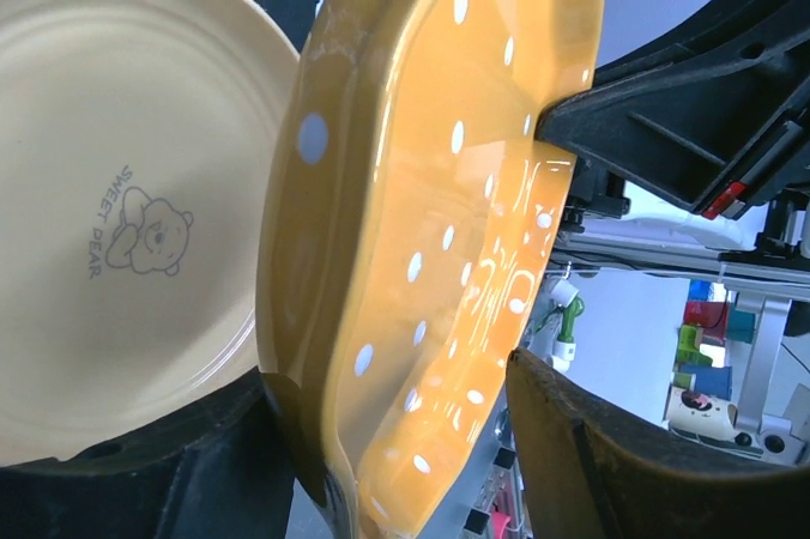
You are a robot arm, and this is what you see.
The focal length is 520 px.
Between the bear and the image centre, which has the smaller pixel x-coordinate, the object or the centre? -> The object
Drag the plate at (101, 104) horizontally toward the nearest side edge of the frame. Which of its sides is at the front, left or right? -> Left
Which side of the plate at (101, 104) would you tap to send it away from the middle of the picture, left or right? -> Right
